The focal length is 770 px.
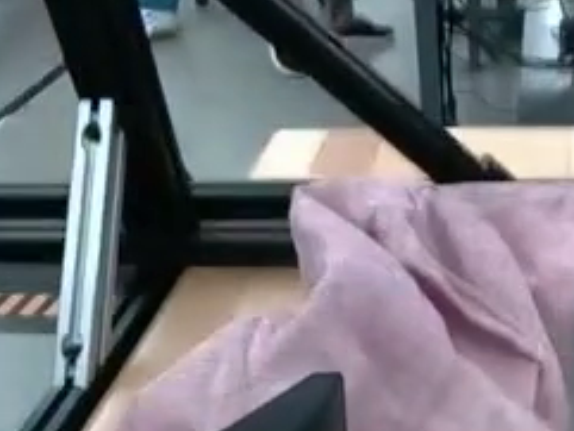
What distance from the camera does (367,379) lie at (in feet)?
0.846

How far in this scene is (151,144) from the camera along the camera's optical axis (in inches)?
18.23

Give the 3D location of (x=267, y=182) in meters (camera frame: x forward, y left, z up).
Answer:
(0.547, 0.010, 0.022)

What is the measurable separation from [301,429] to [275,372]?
0.179 metres

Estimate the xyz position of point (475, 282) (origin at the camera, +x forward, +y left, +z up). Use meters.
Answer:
(0.320, -0.080, -0.028)

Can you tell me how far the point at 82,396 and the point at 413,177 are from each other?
0.256 meters

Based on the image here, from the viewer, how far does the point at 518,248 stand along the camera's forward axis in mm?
349

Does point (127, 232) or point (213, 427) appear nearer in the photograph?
point (213, 427)

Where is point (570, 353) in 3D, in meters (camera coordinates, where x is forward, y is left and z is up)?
(0.313, -0.121, -0.059)

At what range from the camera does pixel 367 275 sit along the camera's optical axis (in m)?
0.272

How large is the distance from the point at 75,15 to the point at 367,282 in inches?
9.33

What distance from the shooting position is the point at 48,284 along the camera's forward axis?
1.629 ft

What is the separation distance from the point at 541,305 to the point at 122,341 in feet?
0.751

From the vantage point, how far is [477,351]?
11.76 inches

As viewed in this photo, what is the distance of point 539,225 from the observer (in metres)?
0.354

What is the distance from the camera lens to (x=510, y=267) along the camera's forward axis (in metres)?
0.332

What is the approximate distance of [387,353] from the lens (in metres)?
0.262

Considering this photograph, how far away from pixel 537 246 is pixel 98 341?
0.755 ft
